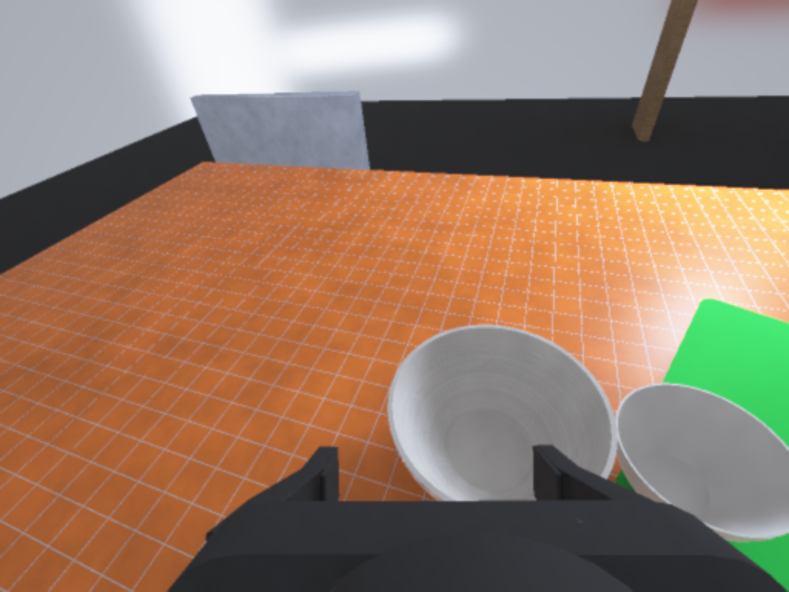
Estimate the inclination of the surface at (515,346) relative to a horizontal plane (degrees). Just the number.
75
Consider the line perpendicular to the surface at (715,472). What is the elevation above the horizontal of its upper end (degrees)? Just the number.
39
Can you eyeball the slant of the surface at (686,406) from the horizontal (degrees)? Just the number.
71
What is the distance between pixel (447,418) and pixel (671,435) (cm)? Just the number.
16.5
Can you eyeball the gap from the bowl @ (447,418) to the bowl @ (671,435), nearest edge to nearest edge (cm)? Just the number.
0.8
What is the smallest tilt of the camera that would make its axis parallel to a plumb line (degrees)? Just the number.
50
